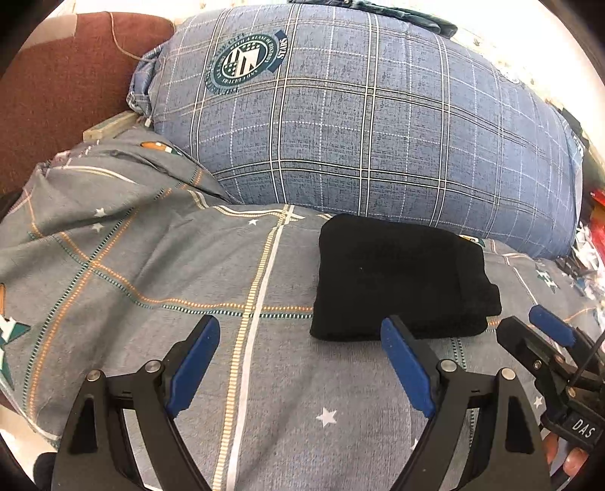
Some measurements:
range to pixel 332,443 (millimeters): 142
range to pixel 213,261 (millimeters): 297
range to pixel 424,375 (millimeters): 67
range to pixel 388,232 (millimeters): 245
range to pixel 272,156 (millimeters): 384
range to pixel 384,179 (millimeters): 388
